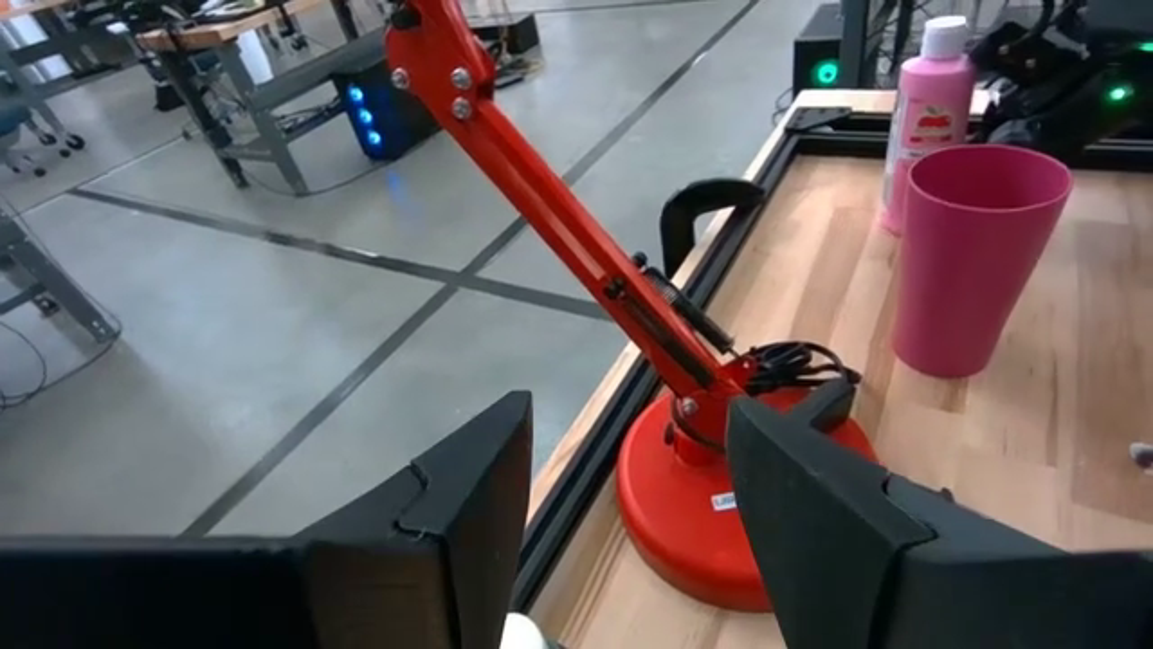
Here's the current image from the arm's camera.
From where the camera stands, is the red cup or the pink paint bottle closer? The red cup
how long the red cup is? 142 mm
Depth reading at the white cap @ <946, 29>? 397 mm
